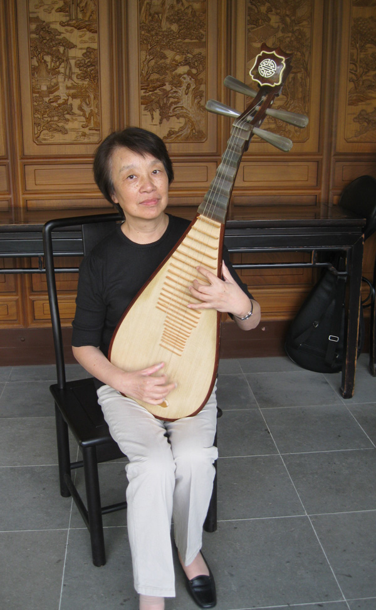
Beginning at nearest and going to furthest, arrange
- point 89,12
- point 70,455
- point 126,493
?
point 126,493 → point 70,455 → point 89,12

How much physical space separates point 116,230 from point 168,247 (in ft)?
0.54

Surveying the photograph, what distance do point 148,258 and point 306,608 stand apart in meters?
1.05

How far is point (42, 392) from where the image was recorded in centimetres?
283

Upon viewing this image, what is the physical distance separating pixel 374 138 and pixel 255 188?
0.67 m

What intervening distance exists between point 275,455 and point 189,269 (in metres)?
1.09

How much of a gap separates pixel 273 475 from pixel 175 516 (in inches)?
27.5

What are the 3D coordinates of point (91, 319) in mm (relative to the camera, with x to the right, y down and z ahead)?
(-278, 42, 1664)

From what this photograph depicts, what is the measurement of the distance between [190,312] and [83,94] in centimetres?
184

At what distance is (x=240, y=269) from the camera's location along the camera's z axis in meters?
3.17

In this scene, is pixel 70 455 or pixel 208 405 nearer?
pixel 208 405

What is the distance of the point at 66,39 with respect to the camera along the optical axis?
286 cm

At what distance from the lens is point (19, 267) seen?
3066 millimetres

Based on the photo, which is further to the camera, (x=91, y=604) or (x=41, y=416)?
(x=41, y=416)

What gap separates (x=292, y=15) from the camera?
2.91m

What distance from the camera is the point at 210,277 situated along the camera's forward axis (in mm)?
1476

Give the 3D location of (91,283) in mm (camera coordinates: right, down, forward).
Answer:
(-275, -62, 1654)

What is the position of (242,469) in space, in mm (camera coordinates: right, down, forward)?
(208, 624, 2197)

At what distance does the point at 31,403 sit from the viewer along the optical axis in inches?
107

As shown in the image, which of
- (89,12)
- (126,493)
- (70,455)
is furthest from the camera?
(89,12)

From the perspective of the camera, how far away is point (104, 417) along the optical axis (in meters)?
1.63

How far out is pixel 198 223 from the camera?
1.47 m

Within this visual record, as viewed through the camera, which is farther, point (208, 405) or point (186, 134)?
point (186, 134)
